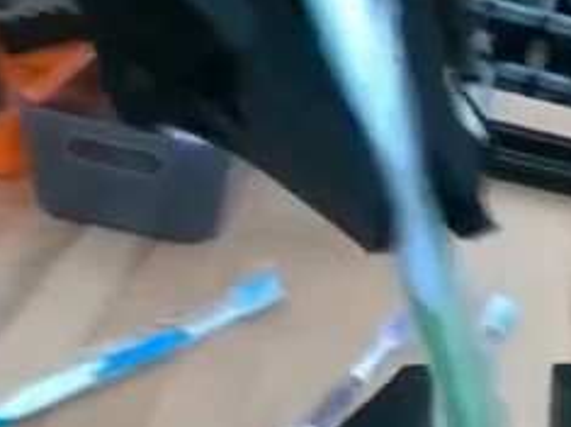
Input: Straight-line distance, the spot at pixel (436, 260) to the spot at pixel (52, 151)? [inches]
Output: 17.0
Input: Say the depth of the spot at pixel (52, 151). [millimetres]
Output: 515
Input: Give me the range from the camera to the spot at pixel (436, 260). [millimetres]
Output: 117
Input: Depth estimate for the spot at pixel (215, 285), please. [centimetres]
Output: 50.7
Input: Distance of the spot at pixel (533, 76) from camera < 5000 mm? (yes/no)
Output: yes
